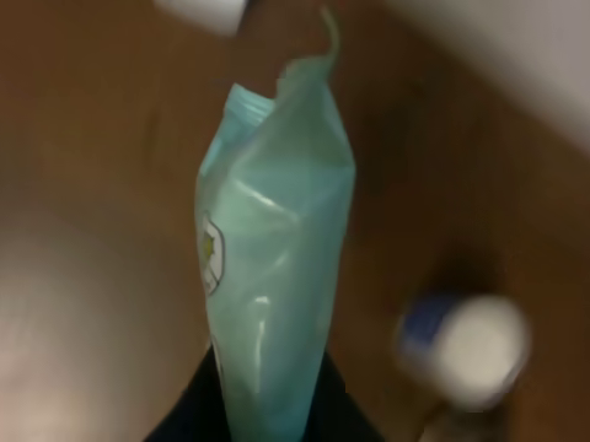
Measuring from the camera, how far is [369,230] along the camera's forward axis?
0.440m

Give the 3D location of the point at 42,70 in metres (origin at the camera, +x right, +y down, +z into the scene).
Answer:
(-0.237, -0.141, 0.352)

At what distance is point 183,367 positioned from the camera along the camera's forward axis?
373 mm

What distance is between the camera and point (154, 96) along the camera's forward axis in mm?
382

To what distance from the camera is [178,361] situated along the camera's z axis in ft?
1.219

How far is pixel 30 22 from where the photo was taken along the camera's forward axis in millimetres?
352

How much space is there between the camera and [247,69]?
41.2 cm

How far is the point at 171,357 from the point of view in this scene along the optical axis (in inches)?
14.56

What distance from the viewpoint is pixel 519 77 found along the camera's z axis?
459 mm

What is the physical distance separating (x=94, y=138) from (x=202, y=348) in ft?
0.742

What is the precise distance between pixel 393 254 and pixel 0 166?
15.67 inches

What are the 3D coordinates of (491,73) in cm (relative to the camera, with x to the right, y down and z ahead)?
(23.4, -17.8, 49.4)

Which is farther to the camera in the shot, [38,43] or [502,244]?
[502,244]

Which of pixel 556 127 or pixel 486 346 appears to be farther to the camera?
pixel 556 127

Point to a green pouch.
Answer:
(273, 270)

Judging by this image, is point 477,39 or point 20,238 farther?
point 477,39

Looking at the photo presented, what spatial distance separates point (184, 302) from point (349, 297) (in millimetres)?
171

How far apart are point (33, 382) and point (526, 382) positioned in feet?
1.724
